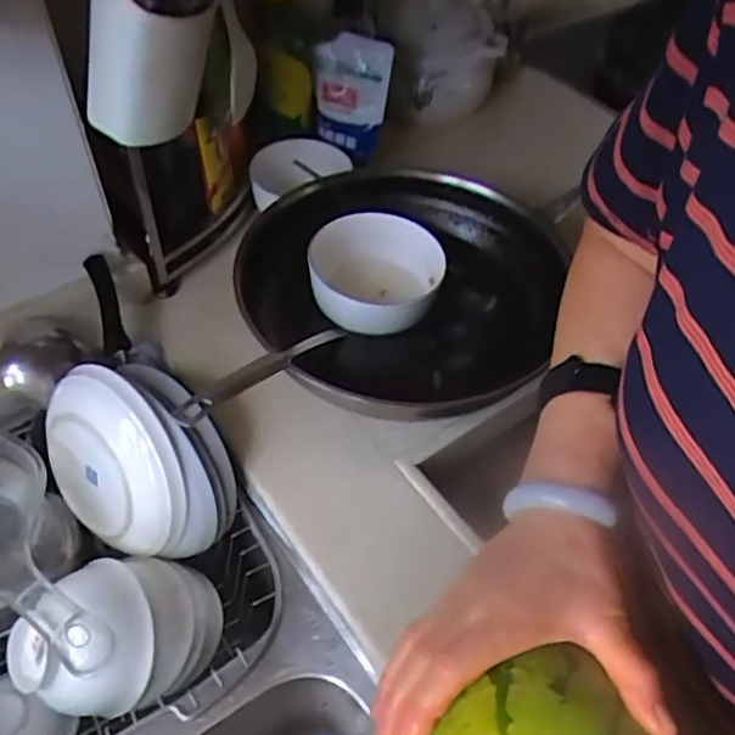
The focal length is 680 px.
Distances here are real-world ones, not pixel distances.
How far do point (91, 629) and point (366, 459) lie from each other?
265mm

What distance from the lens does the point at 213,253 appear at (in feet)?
2.49

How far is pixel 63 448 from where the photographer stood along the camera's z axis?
1.927ft

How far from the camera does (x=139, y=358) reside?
2.254 feet

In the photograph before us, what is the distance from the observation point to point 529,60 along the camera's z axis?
1041mm

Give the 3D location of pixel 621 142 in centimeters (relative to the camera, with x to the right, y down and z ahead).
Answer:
(13.3, -11.8, 35.5)

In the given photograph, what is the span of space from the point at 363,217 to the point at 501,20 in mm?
504

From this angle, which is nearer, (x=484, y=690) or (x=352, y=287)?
(x=484, y=690)

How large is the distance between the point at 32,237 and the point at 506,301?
0.46 metres

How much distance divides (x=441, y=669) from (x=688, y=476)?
158 millimetres

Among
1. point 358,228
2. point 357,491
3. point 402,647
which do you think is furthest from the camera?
point 358,228

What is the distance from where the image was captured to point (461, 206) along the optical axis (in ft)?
2.44

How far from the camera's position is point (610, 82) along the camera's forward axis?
1129 millimetres

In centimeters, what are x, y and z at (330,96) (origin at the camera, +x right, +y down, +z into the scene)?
(-4.3, -31.4, 78.5)

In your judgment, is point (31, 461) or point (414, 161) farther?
point (414, 161)

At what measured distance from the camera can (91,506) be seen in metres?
0.59

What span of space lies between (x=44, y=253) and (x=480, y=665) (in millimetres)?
520

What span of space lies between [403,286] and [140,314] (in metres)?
0.28

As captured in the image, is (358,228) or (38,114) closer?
(38,114)

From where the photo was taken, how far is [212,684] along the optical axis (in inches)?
20.54

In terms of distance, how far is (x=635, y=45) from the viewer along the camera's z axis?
114.3cm

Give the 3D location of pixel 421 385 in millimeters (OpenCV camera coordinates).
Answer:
(51, 17, 634)

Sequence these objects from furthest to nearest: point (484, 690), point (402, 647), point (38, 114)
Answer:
point (38, 114), point (402, 647), point (484, 690)
